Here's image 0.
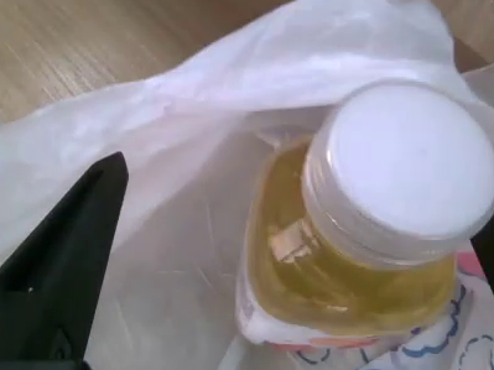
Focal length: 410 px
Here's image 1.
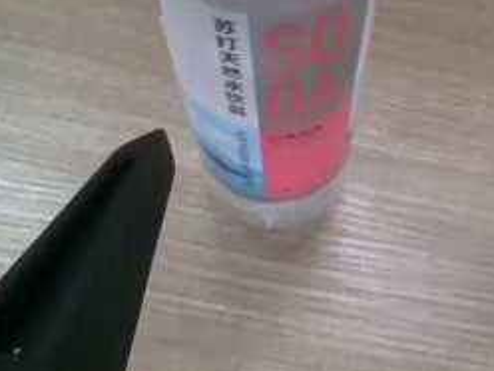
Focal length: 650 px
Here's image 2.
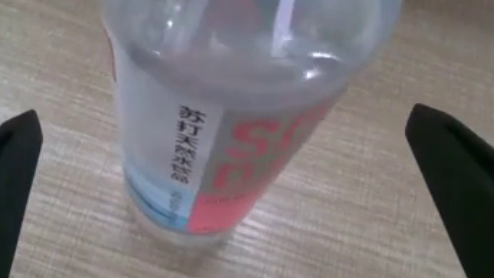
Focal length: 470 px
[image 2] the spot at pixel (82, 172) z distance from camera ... 23 cm
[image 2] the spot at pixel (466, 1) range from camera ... 31 cm
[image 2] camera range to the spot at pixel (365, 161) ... 26 cm
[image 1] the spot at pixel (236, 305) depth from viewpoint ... 28 cm
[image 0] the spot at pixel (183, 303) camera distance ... 22 cm
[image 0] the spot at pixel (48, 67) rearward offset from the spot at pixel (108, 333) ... 8 cm
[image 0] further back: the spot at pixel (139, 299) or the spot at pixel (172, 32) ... the spot at pixel (172, 32)
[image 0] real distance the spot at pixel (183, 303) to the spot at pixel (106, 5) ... 25 cm
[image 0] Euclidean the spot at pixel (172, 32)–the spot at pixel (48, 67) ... 10 cm
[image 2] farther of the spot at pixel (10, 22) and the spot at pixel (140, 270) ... the spot at pixel (10, 22)
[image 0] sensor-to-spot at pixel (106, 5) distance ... 33 cm
